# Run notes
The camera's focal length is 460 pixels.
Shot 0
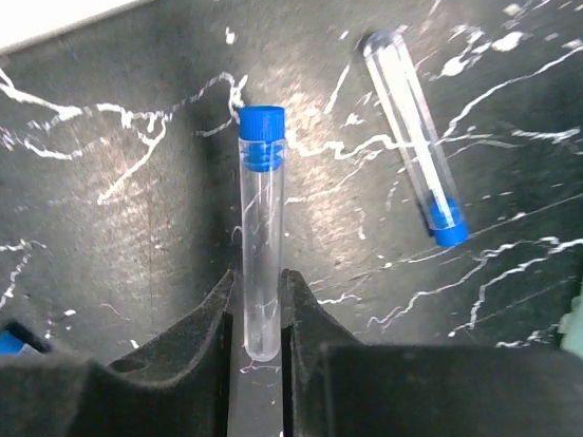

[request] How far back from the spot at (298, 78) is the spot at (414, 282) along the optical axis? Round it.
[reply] Around 0.03 meters deeper.
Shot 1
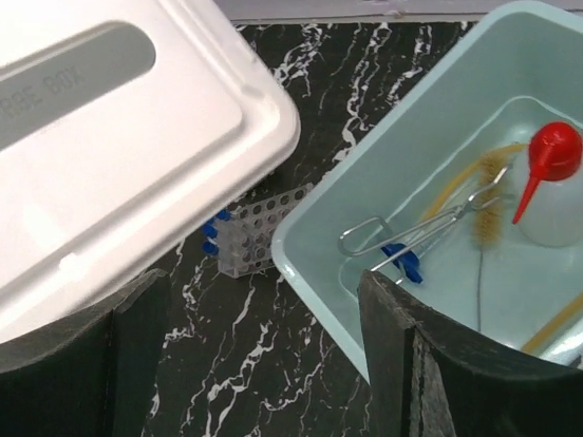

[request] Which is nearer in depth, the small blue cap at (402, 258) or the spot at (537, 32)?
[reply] The spot at (537, 32).
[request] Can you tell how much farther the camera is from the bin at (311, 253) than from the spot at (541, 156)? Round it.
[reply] Just about 0.09 meters.
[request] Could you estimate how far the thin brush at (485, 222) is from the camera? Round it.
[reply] The depth is 0.43 meters.
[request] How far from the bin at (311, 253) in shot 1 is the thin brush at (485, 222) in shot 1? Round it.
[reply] Approximately 0.17 meters.
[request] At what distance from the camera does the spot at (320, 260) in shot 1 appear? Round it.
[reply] 0.41 meters.
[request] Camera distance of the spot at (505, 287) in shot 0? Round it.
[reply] It's about 0.20 meters away.
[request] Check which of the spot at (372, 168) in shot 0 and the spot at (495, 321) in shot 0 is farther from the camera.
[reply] The spot at (495, 321) in shot 0.
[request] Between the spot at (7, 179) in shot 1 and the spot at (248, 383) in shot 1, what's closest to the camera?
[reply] The spot at (7, 179) in shot 1, I think.
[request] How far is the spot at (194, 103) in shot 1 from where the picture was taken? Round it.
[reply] 0.27 meters or so.
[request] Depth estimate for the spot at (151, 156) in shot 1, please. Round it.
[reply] That's 0.25 meters.
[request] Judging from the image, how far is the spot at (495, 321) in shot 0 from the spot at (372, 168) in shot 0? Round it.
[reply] I'd say 0.09 meters.
